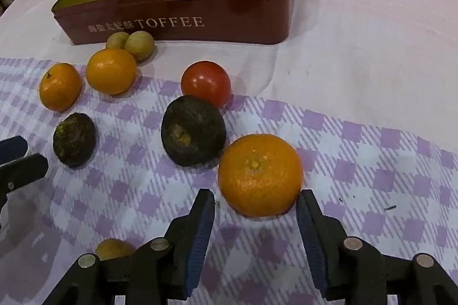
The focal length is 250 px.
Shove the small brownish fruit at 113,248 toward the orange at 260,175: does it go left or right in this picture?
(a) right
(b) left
a
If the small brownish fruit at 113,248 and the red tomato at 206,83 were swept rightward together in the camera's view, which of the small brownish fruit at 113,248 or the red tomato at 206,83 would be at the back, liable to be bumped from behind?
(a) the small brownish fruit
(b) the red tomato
a
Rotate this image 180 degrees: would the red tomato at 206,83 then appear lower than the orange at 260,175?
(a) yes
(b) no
a
